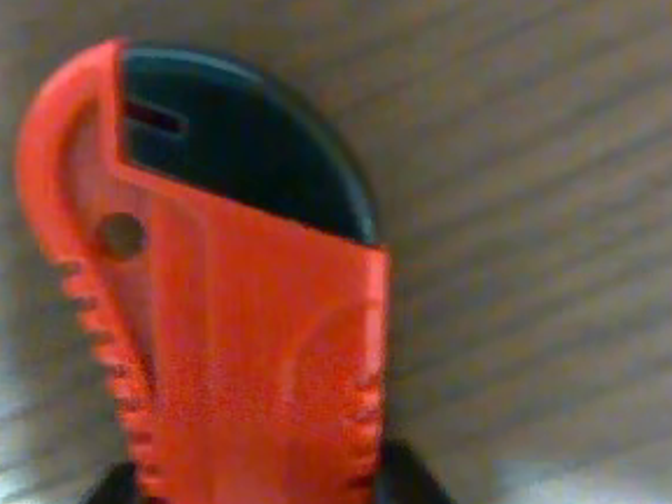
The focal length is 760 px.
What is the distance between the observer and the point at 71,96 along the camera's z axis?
0.07 meters

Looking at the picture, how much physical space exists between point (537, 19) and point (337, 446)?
1.99 inches

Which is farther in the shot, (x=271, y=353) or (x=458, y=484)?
(x=458, y=484)

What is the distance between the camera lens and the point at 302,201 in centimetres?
7.4

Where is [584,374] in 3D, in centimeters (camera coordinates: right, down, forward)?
(2.9, 1.5, 9.4)

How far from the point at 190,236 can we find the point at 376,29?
3.2cm

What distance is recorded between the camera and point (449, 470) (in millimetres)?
97

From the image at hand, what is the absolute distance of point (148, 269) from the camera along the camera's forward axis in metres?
0.07

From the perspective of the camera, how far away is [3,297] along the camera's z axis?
0.293ft

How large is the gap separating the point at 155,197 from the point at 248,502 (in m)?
0.03

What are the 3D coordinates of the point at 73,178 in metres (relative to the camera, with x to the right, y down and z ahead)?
(-0.027, -0.007, 0.074)

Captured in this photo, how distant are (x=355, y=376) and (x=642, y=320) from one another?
3.8 centimetres

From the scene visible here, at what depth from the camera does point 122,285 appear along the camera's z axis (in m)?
0.07

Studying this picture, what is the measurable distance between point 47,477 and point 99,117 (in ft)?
0.16

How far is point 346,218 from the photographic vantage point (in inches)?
2.94

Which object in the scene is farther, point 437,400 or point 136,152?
point 437,400

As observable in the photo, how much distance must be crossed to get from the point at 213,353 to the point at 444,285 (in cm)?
3.1

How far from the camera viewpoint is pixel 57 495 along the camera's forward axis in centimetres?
9.5

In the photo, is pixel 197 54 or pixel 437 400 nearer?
pixel 197 54

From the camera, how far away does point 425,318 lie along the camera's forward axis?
92mm

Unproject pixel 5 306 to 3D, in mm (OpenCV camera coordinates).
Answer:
(-41, 7, 89)
